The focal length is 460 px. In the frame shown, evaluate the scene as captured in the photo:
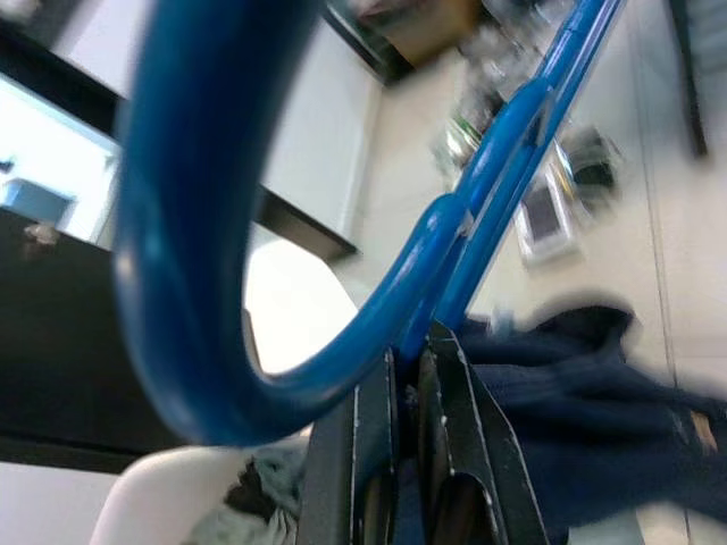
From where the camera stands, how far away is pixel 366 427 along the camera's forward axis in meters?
0.070

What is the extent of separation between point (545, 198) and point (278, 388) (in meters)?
0.991

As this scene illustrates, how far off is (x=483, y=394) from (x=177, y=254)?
0.171ft

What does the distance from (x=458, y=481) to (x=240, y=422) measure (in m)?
0.031

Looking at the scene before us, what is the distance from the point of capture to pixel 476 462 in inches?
2.53

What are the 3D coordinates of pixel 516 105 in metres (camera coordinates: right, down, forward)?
(0.032, -0.036, 0.099)

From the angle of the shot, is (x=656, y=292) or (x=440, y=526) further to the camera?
(x=656, y=292)

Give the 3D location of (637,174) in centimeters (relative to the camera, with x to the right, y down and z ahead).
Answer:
(54.1, -19.3, 91.3)

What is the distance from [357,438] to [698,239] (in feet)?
3.125

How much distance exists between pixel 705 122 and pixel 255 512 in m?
1.020

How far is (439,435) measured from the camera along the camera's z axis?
0.069 meters

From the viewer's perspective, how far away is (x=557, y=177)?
3.174 ft

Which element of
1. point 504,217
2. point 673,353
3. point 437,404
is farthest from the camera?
point 673,353

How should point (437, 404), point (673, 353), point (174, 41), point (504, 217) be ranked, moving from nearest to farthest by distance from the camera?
point (174, 41)
point (437, 404)
point (504, 217)
point (673, 353)

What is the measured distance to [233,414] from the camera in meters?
0.061

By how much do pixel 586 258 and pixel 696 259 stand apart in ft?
0.594

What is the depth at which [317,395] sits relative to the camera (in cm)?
6.6

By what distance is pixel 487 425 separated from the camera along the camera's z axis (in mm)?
70

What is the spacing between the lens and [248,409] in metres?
0.062

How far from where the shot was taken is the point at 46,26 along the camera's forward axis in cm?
86.0

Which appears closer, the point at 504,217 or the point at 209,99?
the point at 209,99

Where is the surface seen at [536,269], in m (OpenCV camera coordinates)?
(0.357, -0.001, 0.969)

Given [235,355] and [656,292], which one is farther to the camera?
[656,292]
